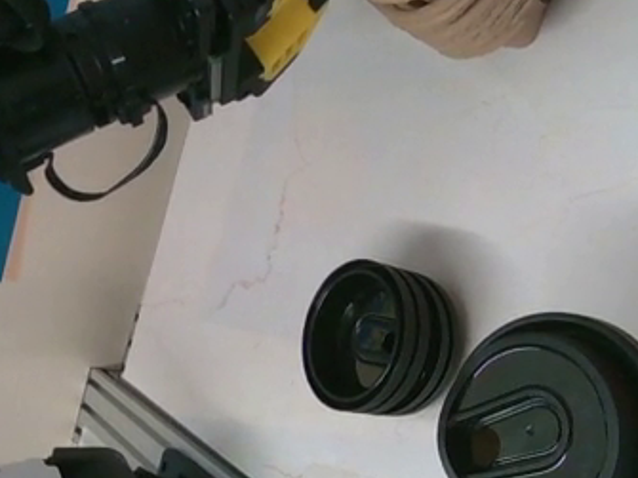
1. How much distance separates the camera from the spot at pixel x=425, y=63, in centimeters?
Somewhere near 53.0 cm.
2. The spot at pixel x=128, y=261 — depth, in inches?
Roughly 33.1 in.
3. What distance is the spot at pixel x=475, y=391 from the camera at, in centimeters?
About 28.9 cm from the camera.
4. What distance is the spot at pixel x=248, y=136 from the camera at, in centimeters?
It's 68.5 cm away.
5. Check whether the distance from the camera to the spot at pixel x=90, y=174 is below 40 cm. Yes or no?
no
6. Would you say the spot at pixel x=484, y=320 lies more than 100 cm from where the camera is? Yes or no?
no
